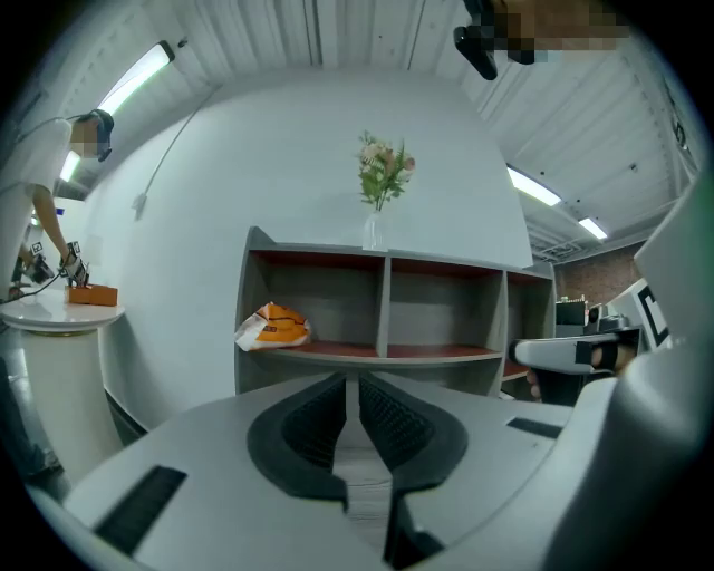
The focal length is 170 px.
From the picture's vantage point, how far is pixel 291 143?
21.36 inches

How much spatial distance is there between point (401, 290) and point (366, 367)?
234 mm

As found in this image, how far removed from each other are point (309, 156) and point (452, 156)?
586mm

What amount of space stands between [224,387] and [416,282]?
698 millimetres

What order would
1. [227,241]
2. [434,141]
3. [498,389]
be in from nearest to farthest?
[498,389], [227,241], [434,141]

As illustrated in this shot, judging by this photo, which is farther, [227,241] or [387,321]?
[227,241]

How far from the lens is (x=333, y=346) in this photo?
0.39m

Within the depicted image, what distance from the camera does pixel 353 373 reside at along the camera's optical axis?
1.413ft

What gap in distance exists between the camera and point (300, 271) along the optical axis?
0.46 metres

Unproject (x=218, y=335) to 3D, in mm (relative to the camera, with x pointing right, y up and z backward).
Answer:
(-451, -157, -441)

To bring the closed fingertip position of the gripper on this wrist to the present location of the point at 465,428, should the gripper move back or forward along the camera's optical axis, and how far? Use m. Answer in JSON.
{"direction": "back", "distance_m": 0.070}

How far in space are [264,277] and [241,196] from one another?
0.37 metres

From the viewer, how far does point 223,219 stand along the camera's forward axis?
0.49 m

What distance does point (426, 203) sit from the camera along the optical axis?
1.683 ft

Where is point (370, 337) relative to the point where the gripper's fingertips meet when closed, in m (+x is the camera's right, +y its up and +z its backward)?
(0.027, -0.085, -0.335)

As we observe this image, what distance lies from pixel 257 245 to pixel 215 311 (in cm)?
31.5

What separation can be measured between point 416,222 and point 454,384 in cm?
52.4

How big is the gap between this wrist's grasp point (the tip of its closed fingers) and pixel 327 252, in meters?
0.27

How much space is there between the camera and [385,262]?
0.34 meters

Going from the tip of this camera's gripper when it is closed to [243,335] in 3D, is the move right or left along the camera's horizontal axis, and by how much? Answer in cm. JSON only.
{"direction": "left", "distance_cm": 23.0}

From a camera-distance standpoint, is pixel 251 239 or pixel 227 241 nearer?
pixel 251 239

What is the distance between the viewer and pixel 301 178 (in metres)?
0.52

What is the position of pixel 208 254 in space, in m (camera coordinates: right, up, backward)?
(-0.528, 0.112, -0.474)

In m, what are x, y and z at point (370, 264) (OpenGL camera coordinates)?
(0.032, 0.053, -0.409)

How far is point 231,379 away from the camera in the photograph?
42.4 cm

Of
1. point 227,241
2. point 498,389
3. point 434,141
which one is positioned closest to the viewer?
point 498,389

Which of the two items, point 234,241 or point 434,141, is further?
point 434,141
